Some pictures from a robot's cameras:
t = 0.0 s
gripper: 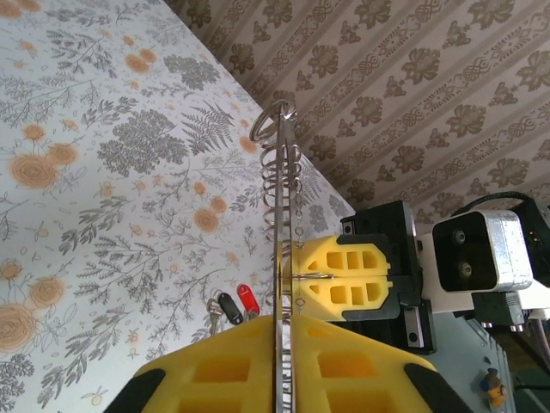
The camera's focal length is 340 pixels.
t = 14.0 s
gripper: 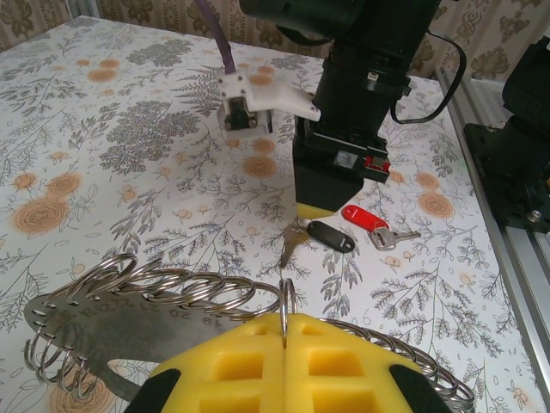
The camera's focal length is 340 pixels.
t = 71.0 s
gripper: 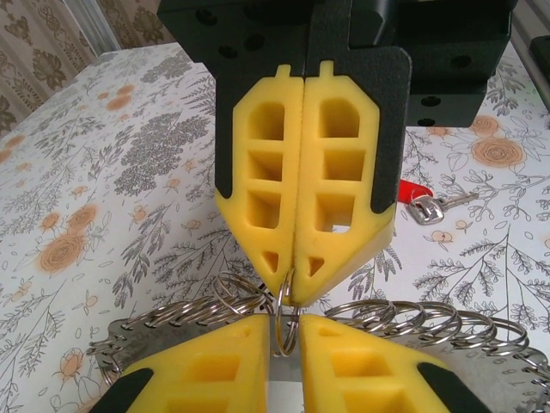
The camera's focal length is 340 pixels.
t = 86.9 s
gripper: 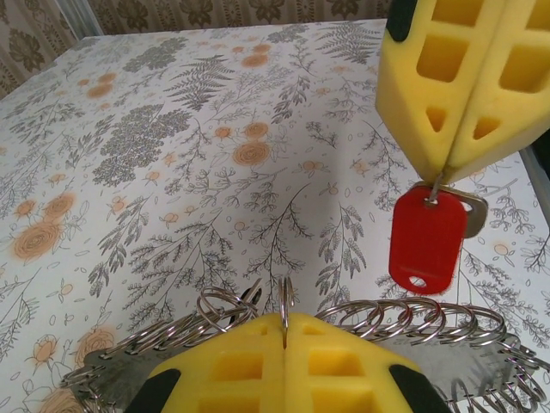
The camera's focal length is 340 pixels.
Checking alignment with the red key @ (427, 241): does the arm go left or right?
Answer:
right
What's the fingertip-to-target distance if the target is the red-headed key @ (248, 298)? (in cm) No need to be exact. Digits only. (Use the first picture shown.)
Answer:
40
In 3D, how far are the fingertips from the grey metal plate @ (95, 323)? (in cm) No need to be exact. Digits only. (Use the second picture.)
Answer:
7
